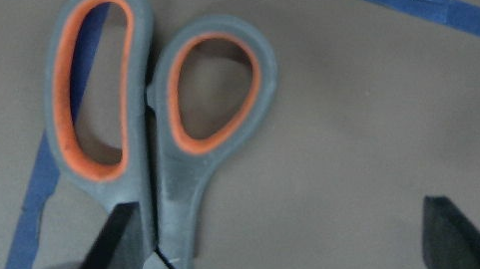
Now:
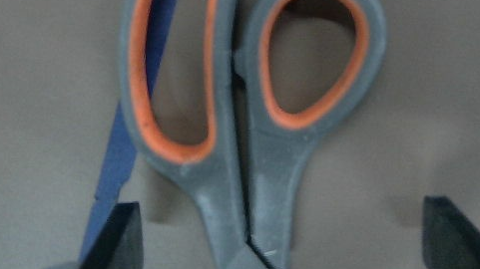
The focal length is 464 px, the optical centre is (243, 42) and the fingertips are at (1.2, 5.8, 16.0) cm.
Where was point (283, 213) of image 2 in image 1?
[185, 226]
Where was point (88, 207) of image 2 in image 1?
[16, 217]
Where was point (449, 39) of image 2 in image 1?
[333, 80]
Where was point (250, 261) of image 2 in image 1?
[158, 266]
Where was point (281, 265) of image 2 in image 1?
out of view
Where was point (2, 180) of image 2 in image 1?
out of view
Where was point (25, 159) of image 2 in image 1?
out of view
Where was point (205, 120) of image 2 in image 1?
[119, 144]
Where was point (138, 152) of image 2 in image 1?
[60, 171]
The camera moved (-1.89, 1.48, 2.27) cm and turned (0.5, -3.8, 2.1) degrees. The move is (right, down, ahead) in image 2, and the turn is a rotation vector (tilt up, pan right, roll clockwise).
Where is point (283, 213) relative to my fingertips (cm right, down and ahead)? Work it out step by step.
In image 1: (185, 226)
Lens distortion: small
With the camera's turn undone = (185, 226) rotated by (-0.5, 3.8, -2.1) degrees = (223, 231)
Parallax in x = 223 - 283 = -60 px
Pixels from centre = 223 - 243 = -20 px
Depth = (focal length * move right - pixels from centre * move ahead) / parallax = (464 * (-1.89) - (-20) * 2.27) / (-60) = (-876.96 - (-45.4)) / (-60) = -831.56 / (-60) = 13.9 cm
Right of the camera = (x - centre x) * depth / focal length = (283 - 243) * 13.9 / 464 = 1.2 cm
Down from the camera = (y - centre y) * depth / focal length = (213 - 42) * 13.9 / 464 = 5.1 cm
Offset = (right, down, depth) - fingertips = (1.2, 5.1, 13.9) - (1.2, 5.8, 16.0) = (0.0, -0.7, -2.1) cm
Between the fingers? yes
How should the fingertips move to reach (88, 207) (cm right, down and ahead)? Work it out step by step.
In image 1: (16, 217)
Lens distortion: small
With the camera's turn undone = (16, 217) rotated by (-0.5, 3.8, -2.1) degrees = (59, 224)
Parallax in x = 59 - 88 = -29 px
Pixels from centre = 59 - 243 = -184 px
Depth = (focal length * move right - pixels from centre * move ahead) / parallax = (464 * (-1.89) - (-184) * 2.27) / (-29) = (-876.96 - (-417.68)) / (-29) = -459.28 / (-29) = 15.8 cm
Right of the camera = (x - centre x) * depth / focal length = (88 - 243) * 15.8 / 464 = -5.3 cm
Down from the camera = (y - centre y) * depth / focal length = (207 - 42) * 15.8 / 464 = 5.6 cm
Offset = (right, down, depth) - fingertips = (-5.3, 5.6, 15.8) - (1.2, 5.8, 16.0) = (-6.5, -0.2, -0.2) cm
Between the fingers? no
